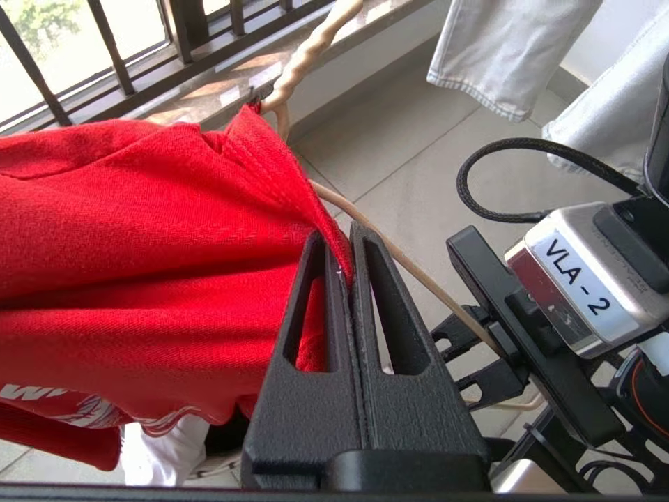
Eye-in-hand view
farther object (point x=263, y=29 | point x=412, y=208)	Point x=412, y=208.
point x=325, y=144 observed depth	1288 mm.
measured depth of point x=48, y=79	752 mm.
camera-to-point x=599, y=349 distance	172 mm.
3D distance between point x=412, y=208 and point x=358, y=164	193 mm.
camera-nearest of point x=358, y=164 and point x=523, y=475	Point x=523, y=475.
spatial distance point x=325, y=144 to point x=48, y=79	713 mm.
